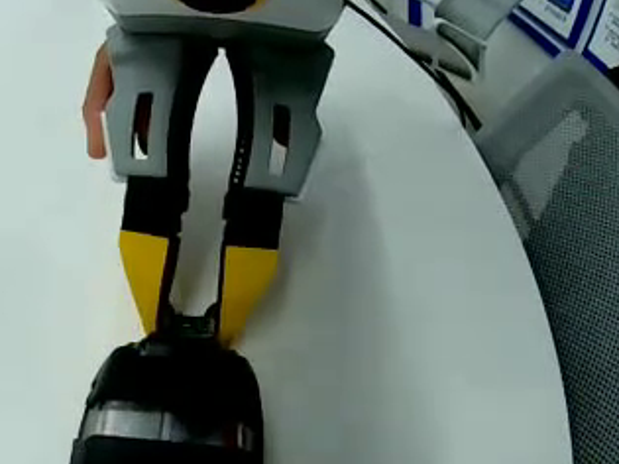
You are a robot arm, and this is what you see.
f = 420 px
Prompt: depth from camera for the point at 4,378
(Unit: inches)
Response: 5.5 inches

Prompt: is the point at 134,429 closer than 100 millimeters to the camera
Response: Yep

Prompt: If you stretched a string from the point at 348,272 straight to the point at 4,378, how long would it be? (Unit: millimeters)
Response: 186 millimeters

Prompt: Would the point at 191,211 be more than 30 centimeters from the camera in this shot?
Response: Nope

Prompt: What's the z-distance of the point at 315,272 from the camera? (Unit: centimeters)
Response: 22.6 centimeters

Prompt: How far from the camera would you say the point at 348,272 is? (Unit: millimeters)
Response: 233 millimeters

